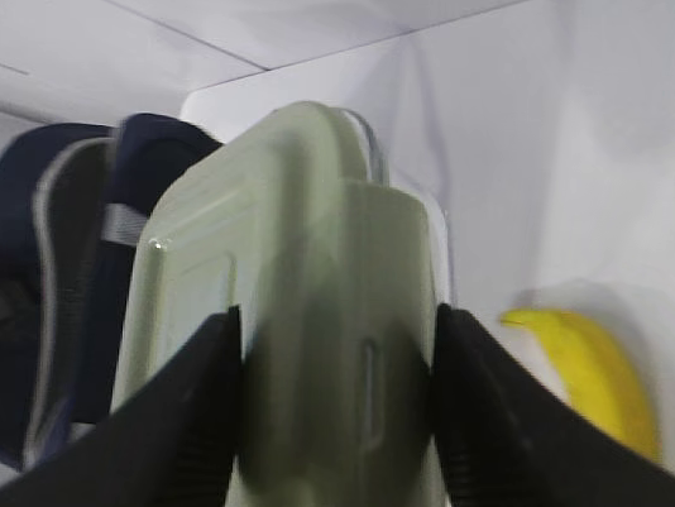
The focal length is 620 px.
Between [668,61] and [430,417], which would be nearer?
[430,417]

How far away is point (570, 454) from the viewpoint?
73mm

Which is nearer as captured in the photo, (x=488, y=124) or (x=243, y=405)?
(x=243, y=405)

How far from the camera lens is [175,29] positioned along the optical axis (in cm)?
58.8

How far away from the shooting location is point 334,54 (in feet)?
1.894

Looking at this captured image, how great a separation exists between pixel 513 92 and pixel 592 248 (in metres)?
0.123

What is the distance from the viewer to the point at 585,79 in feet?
1.228

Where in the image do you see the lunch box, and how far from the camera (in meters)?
(290, 216), 0.113 meters

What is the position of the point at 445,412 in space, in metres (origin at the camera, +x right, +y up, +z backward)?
(0.018, -0.027, -0.108)

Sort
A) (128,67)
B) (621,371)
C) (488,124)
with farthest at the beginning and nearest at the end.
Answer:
(128,67) → (488,124) → (621,371)

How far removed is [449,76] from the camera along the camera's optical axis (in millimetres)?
461

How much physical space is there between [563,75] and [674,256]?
135 mm

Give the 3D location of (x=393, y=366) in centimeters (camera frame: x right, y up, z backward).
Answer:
(0.9, -1.9, -10.6)

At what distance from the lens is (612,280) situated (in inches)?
13.47

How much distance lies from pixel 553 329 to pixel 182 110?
613mm

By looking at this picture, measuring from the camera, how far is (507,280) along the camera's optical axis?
0.393m

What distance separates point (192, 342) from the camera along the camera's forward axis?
10.2 centimetres
